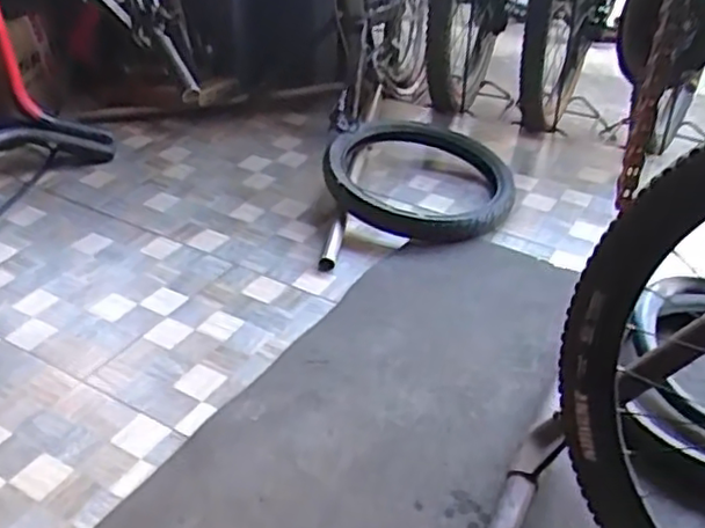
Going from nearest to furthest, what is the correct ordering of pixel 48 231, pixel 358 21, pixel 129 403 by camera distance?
pixel 129 403, pixel 48 231, pixel 358 21

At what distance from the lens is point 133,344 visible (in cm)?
138.8

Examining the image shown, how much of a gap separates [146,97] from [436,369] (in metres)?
1.32

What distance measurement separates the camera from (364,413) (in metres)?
1.21

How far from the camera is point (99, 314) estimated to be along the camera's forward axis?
57.73 inches

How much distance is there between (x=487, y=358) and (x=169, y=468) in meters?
0.55

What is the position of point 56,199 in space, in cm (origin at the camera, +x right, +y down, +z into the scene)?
(-70.8, -15.4, 182.3)

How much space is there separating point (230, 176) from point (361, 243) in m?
0.47

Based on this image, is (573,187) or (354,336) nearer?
(354,336)

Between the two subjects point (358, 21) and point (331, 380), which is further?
point (358, 21)

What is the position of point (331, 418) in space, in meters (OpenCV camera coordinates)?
(-0.034, 0.245, 1.205)

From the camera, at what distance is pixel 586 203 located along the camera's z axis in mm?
1714

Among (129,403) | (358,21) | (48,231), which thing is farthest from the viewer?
(358,21)

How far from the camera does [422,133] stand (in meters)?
1.92

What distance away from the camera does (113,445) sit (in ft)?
3.89

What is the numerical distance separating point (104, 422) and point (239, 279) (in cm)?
42.7

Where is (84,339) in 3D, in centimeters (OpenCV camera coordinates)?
(-48.5, 13.7, 137.9)

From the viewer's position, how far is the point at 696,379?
4.177ft

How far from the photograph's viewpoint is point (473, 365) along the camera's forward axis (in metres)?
1.29

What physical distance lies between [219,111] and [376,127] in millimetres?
556

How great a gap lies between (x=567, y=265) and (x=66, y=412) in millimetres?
996

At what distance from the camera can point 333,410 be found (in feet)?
3.98

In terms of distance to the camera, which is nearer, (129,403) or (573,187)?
(129,403)
